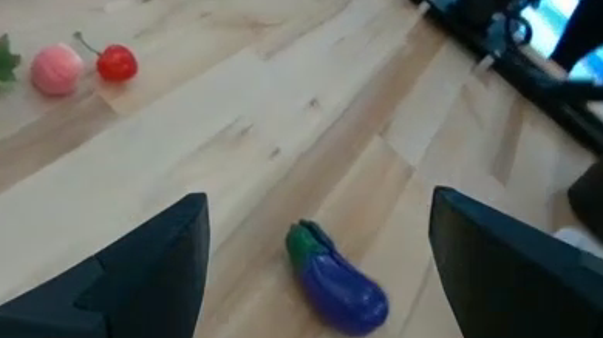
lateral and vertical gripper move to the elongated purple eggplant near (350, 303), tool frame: right by 3.3 cm; down by 13.2 cm
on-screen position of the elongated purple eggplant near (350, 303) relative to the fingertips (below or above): below
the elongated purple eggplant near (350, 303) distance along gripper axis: 13.0 cm
